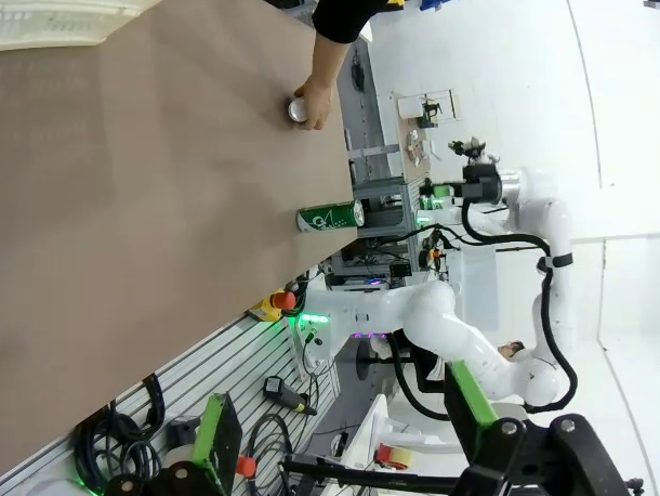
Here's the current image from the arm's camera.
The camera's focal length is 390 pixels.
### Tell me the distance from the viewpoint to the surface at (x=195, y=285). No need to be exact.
20 inches

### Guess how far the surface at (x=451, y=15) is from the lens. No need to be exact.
147 inches

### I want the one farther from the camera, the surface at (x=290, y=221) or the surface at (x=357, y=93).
the surface at (x=357, y=93)

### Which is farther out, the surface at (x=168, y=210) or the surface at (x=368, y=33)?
the surface at (x=368, y=33)

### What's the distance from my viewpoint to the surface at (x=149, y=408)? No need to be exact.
22 inches

